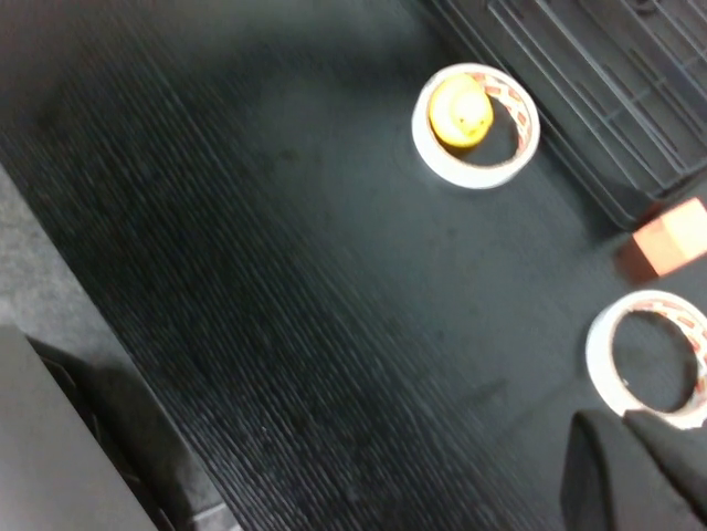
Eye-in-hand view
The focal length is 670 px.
Prompt: farther from camera: the spot at (431, 259) than the spot at (589, 439)?
Response: Yes

Prompt: What depth would a depth sensor at the camera report for the spot at (299, 81) in centimeters? Leave out the unit.
Response: 49.7

Prompt: i need the depth for the spot at (655, 28)
I need it in centimeters. Leave out the unit.
Response: 55.9

Prompt: Range to the spot at (637, 281) in centimeters? Leave out the unit.
Response: 50.2

Prompt: I'd like to know the distance between the spot at (299, 81) and the spot at (368, 316). I need it in centimeters. Leave out the unit.
Response: 18.4

Prompt: Estimate the camera's range to the spot at (517, 260). I need it in centimeters. Leave out the unit.
Response: 48.9

Prompt: Find the real distance, not the image one, between the spot at (637, 281) and the spot at (517, 260). I need it in centimeters. Leave out the unit.
Response: 9.4

